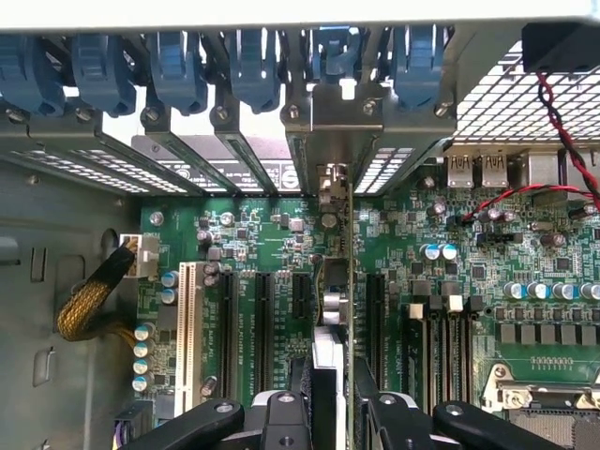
Which one is more distant from the lens: the motherboard at x=262, y=243 or the blue slot clips at x=179, y=69? The motherboard
Which one is more distant from the lens: the spot at pixel x=211, y=205 or the spot at pixel x=522, y=132? The spot at pixel x=211, y=205
Which one is more distant from the lens: the spot at pixel x=307, y=329 or the spot at pixel x=115, y=26? The spot at pixel x=307, y=329
Which one is more distant from the lens: the spot at pixel x=177, y=432 or the spot at pixel x=549, y=230? The spot at pixel x=549, y=230
Tell me the distance from the camera to the spot at pixel x=230, y=304. About 21.0 centimeters
Say how far the blue slot clips at x=179, y=69 is from the motherboard at x=262, y=243. About 13.2 centimeters
